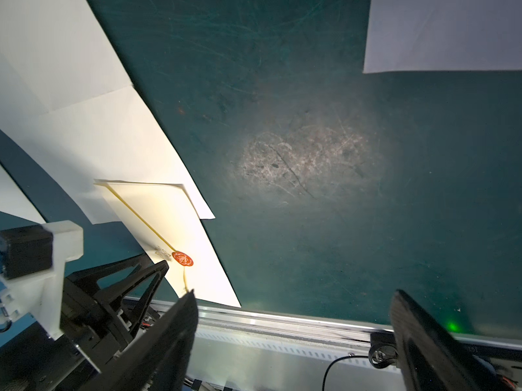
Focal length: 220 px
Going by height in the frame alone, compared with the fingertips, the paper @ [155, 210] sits higher.
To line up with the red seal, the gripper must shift left.
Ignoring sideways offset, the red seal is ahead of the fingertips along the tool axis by 0.16 meters.
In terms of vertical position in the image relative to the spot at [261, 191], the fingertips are further down.
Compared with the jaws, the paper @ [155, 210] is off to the left.
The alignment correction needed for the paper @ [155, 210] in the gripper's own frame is 0.15 meters to the left and 0.05 meters down.
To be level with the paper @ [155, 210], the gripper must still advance 0.14 meters.
